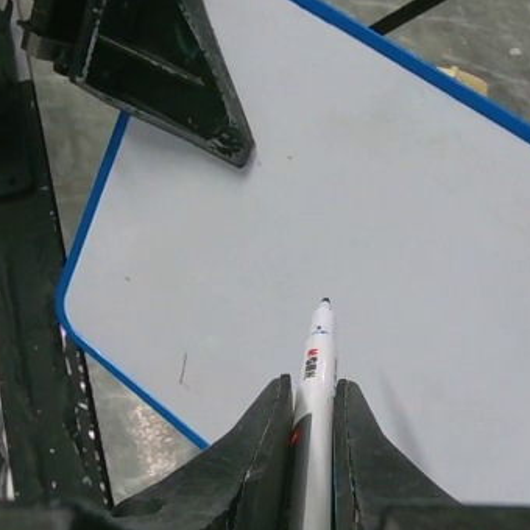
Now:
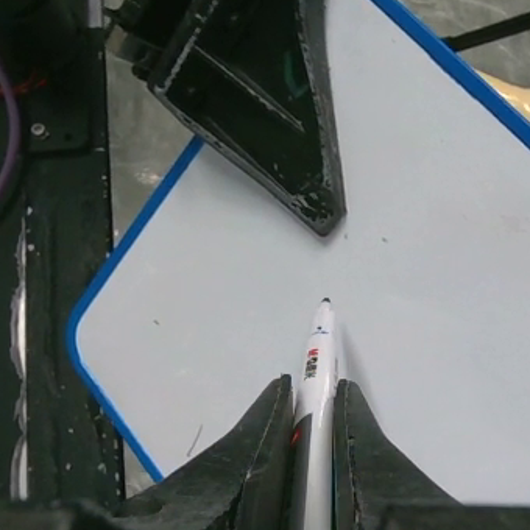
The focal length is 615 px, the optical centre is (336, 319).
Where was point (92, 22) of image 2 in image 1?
[21, 77]
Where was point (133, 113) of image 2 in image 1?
[71, 151]
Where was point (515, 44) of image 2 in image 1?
[414, 33]
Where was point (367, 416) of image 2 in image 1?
on the gripper
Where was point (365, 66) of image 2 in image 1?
[242, 32]
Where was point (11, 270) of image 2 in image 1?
out of view
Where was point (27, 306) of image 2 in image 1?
out of view
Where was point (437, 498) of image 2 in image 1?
on the gripper
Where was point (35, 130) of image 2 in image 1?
out of view
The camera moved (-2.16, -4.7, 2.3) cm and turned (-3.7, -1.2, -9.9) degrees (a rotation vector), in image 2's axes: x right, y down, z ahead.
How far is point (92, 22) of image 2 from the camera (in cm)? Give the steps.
Match in image 1: (21, 77)
Lens distortion: small
Without the rotation = (21, 77) rotated by (3.7, 1.2, 9.9) degrees = (78, -19)
Disparity in y = -19 - 22 = -41 px
Pixels from centre = -19 - 319 = -338 px
Depth = (focal length * move down - pixels from centre * move ahead) / disparity = (615 * (-4.7) - (-338) * 2.3) / (-41) = (-2890.5 - (-777.4)) / (-41) = -2113.1 / (-41) = 51.5 cm
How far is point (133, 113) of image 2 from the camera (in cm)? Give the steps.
Match in image 1: (71, 151)
Lens distortion: small
Without the rotation = (71, 151) rotated by (3.7, 1.2, 9.9) degrees = (117, 66)
Disparity in y = 66 - 113 = -47 px
Pixels from centre = 66 - 319 = -253 px
Depth = (focal length * move down - pixels from centre * move ahead) / disparity = (615 * (-4.7) - (-253) * 2.3) / (-47) = (-2890.5 - (-581.9)) / (-47) = -2308.6 / (-47) = 49.1 cm
